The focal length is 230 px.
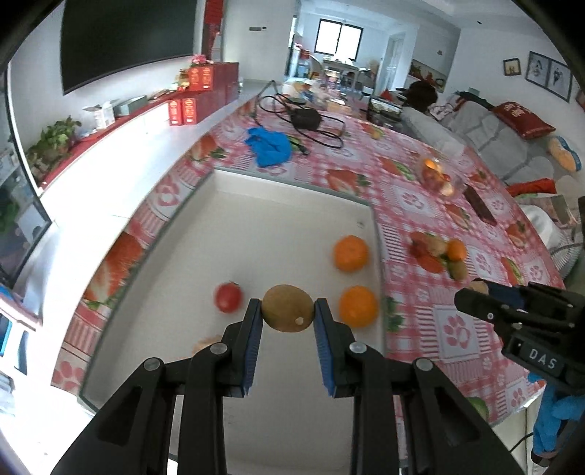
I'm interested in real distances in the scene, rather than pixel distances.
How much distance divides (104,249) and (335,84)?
1.478m

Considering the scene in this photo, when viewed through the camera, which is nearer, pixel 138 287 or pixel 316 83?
pixel 138 287

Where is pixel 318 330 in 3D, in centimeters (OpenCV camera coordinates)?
(1.5, 3.9, 10.2)

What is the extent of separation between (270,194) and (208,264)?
122 millimetres

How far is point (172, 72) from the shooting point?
5.528ft

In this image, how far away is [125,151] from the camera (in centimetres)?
131.3

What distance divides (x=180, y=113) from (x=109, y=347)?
7.485 feet

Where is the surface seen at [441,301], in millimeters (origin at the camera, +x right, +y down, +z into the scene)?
(187, 63, 219)

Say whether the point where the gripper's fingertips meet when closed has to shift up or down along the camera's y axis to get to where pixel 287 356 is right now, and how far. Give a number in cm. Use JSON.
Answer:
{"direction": "down", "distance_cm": 5.0}

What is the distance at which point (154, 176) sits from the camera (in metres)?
1.208

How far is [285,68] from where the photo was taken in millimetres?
3423

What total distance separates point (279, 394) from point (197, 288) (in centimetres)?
11.5

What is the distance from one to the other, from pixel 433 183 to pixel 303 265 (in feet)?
1.145

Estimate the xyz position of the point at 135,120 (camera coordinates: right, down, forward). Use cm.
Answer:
(-121.5, -103.1, 127.5)

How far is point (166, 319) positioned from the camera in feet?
0.546

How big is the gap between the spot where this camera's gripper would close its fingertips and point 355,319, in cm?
7.1

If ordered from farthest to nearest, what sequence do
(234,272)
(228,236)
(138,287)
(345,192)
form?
(345,192) → (228,236) → (234,272) → (138,287)

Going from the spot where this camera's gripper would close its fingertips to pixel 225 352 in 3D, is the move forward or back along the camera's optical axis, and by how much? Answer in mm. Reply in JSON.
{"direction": "back", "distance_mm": 56}

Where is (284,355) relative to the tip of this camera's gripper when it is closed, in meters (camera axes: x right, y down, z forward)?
(-0.002, 0.049, 0.033)

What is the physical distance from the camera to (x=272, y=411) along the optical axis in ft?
0.435

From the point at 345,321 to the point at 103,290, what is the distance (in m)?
0.217

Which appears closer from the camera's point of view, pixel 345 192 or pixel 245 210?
pixel 245 210

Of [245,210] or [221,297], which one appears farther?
[245,210]

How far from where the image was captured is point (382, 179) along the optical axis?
0.376 meters

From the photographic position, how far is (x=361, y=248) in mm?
211

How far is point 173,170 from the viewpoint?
256 millimetres

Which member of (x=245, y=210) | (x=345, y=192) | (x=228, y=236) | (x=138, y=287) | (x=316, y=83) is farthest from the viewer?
(x=316, y=83)
